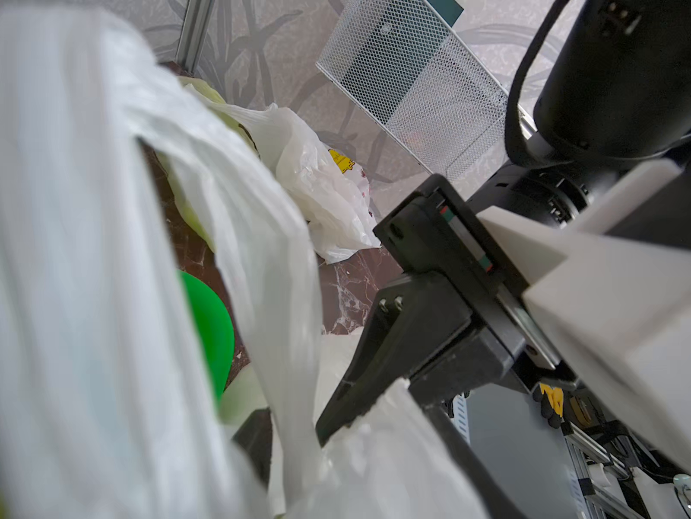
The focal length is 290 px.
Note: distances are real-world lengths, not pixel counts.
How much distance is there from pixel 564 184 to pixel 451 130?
517mm

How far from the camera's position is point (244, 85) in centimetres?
69.8

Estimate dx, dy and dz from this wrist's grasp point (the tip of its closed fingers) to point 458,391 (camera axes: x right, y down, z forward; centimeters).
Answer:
(4.3, -0.1, 1.9)

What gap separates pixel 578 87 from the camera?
0.113m

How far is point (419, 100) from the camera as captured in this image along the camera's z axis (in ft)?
1.848

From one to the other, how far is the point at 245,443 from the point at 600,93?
16.3 cm

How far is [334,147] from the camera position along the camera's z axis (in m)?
0.734

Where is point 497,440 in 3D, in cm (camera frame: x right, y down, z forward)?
(30.2, 33.8, 57.9)

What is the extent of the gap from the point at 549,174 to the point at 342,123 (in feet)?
2.050

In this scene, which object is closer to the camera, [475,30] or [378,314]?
[378,314]

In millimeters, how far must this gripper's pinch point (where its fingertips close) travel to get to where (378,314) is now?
66

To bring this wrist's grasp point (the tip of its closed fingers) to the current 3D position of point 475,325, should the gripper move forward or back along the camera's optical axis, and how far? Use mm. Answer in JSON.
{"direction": "forward", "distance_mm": 21}

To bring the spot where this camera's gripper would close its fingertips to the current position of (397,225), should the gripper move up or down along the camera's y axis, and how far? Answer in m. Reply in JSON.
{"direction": "up", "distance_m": 0.063}

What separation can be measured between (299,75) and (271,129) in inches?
10.80

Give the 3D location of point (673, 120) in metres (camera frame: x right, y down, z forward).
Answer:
(0.117, -0.046, 0.102)

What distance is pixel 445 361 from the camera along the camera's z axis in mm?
113

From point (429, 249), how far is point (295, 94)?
27.23 inches

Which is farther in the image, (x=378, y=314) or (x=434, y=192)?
(x=378, y=314)

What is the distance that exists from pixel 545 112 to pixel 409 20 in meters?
0.490

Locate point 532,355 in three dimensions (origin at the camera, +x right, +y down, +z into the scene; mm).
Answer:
(82, 39, 127)

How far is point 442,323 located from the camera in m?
0.113

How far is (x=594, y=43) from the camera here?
0.340 ft

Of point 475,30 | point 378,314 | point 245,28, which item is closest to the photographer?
point 378,314

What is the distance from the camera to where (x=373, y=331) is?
15.1 cm

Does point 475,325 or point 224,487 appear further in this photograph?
point 475,325

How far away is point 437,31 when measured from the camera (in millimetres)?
506

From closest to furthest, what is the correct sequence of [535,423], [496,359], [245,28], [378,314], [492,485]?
[492,485] < [496,359] < [378,314] < [245,28] < [535,423]
